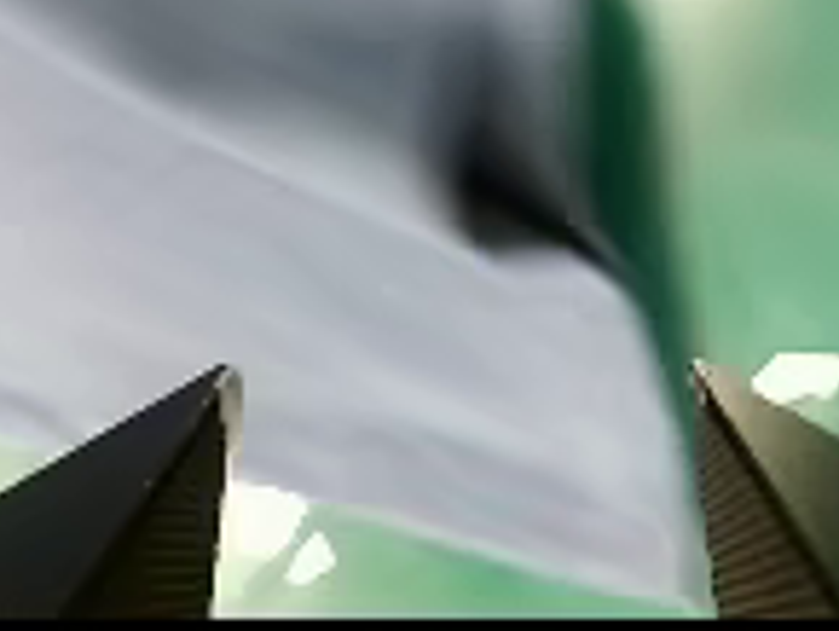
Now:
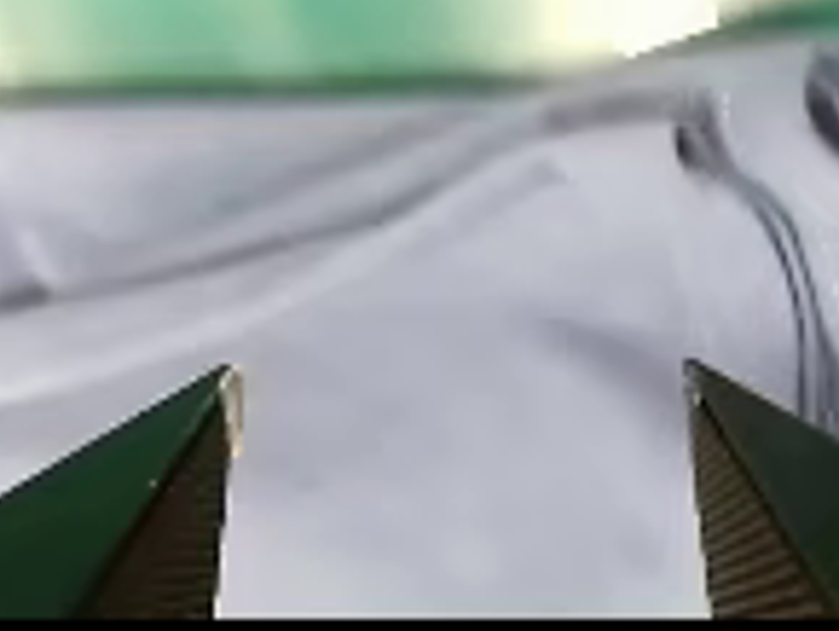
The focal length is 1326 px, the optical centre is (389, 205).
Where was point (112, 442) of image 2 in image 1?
on the gripper
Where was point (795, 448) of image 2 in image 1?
on the gripper
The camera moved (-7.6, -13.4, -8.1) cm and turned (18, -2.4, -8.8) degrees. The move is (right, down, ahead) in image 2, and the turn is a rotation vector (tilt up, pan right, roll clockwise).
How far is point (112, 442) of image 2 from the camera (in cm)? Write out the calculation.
Same point in image 1: it moves with the camera, so can't triangulate
Depth by eye ≈ 14.1 cm
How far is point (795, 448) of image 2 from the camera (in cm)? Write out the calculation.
Same point in image 1: it moves with the camera, so can't triangulate
Depth by eye ≈ 14.0 cm
